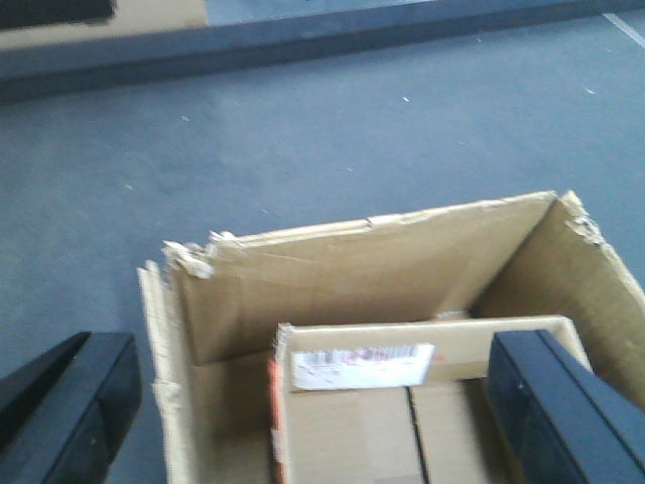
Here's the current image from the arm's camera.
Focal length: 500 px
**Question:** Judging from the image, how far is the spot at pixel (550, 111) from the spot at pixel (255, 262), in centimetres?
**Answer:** About 61.9 centimetres.

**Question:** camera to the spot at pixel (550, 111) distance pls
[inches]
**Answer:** Maybe 30.4 inches.

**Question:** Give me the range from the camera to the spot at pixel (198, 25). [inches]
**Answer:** Somewhere near 25.9 inches.

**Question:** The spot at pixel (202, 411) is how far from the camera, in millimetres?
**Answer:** 446 millimetres, roughly.

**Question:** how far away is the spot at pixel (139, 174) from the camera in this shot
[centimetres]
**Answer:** 61.5 centimetres or so.

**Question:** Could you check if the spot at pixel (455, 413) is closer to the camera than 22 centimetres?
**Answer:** Nope

